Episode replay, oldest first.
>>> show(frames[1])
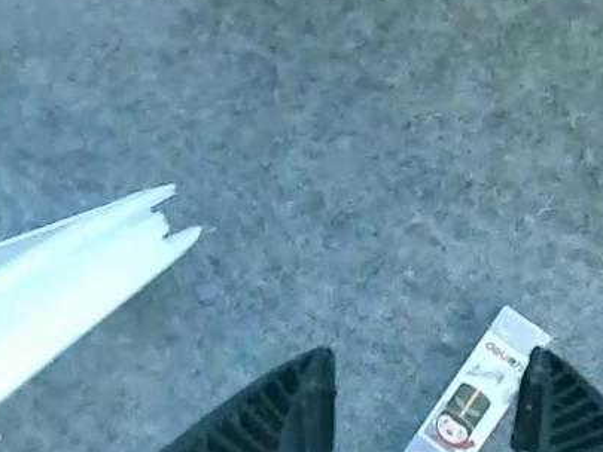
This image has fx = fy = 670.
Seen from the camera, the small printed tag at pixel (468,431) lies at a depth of 18.3 cm.
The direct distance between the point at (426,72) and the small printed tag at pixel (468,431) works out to 11.8 cm.
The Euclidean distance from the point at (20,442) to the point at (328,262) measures 11.8 cm.
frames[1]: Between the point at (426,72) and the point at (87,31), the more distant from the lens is the point at (87,31).
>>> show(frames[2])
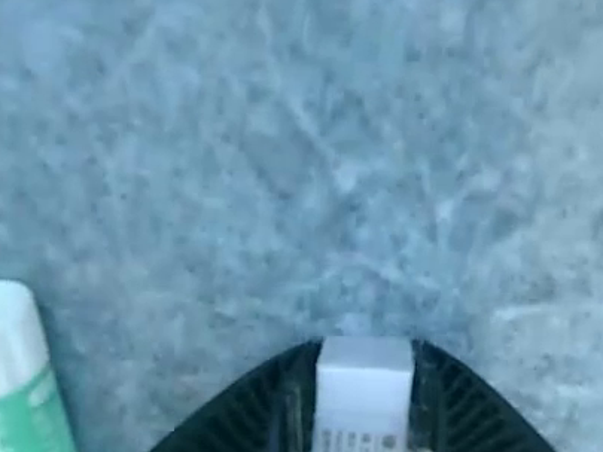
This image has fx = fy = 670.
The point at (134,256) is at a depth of 11.3 cm.
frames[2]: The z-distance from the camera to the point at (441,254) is 10.5 cm.
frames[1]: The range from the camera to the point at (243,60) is 24.5 cm.
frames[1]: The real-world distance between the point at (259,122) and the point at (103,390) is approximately 10.3 cm.
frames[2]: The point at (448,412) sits 10.3 cm from the camera.
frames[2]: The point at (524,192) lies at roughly 9.9 cm from the camera.
